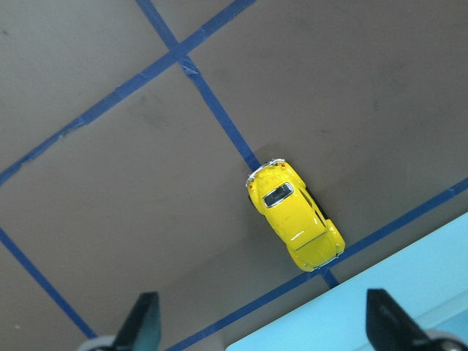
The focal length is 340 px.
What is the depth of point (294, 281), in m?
0.335
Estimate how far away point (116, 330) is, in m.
0.354
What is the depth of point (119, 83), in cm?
28.9
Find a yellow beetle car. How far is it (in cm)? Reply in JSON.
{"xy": [280, 195], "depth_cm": 27.6}
